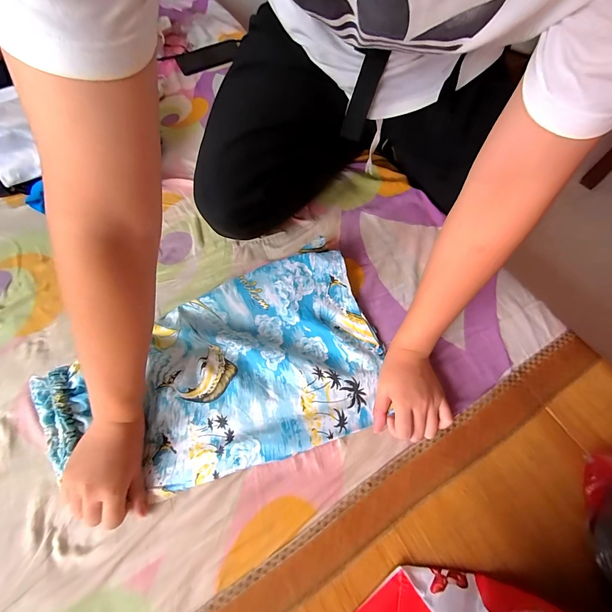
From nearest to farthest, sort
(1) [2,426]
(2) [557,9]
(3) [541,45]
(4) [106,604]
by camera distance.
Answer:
(2) [557,9] < (3) [541,45] < (4) [106,604] < (1) [2,426]

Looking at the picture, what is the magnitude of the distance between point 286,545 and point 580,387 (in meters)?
0.46

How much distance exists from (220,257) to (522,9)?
1.546 feet

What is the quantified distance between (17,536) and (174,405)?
0.737 ft

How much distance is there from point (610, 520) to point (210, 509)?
46.3cm

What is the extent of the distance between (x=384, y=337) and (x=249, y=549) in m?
0.33

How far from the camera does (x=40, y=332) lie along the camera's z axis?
1.606 feet

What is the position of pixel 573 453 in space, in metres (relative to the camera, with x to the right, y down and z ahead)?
(0.348, 0.193, 0.403)

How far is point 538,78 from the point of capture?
24.3 cm

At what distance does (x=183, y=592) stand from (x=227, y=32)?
1199mm

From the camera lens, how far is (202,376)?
17.27 inches

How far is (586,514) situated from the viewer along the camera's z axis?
36.8 centimetres

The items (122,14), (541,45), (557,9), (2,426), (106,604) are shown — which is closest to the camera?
(122,14)

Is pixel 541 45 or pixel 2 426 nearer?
pixel 541 45

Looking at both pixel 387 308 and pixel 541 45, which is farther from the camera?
pixel 387 308

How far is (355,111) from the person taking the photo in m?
0.48

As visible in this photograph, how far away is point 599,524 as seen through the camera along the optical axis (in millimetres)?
355

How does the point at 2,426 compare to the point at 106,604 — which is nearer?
the point at 106,604

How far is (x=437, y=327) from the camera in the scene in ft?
1.34

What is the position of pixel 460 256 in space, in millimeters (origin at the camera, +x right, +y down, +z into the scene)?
(176, -56, 353)

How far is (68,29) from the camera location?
18.0 cm

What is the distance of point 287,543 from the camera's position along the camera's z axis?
1.217 ft

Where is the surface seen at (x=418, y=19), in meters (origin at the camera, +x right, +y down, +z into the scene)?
(0.089, -0.225, 0.244)
